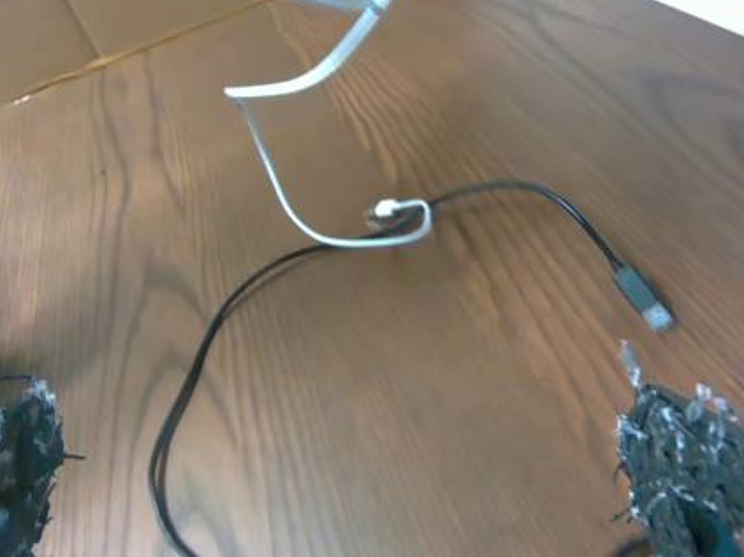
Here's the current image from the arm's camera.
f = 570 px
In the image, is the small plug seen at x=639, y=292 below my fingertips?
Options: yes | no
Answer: no
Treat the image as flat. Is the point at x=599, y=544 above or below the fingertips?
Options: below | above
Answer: below
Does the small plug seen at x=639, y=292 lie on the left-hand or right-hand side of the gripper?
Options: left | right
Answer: right
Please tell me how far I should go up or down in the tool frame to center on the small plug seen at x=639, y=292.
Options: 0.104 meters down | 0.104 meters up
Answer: 0.104 meters down
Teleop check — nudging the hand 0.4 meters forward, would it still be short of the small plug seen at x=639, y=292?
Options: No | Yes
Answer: No
